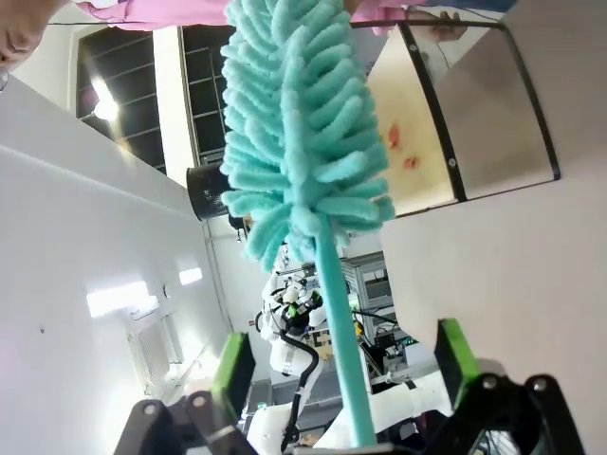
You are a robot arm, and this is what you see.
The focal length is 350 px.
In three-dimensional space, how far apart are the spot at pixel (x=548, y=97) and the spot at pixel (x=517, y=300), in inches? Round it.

About 12 in apart.

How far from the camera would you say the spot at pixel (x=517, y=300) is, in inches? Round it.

It's about 17 in away.

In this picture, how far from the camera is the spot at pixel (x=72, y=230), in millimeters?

Approximately 2178 mm.

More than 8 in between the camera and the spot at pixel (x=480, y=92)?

yes

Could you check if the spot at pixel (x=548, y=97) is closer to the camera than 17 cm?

no

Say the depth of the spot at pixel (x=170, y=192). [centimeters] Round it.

The camera is 476 cm from the spot at pixel (x=170, y=192).

